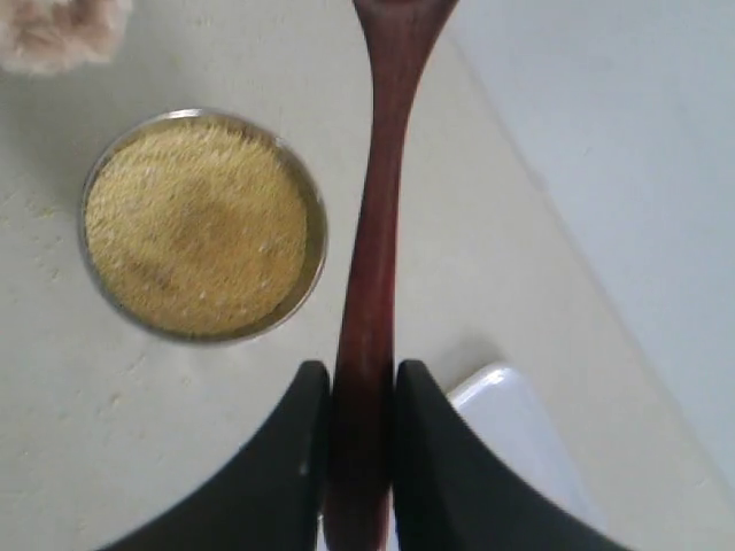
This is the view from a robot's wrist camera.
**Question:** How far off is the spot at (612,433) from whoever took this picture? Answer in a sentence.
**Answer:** From where the picture was taken, the spot at (612,433) is about 0.522 m away.

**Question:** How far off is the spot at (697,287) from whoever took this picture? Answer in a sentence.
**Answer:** From where the picture was taken, the spot at (697,287) is about 0.457 m away.

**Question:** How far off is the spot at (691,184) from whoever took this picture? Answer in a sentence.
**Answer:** From where the picture was taken, the spot at (691,184) is about 0.410 m away.

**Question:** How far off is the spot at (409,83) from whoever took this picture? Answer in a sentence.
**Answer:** From where the picture was taken, the spot at (409,83) is about 0.122 m away.

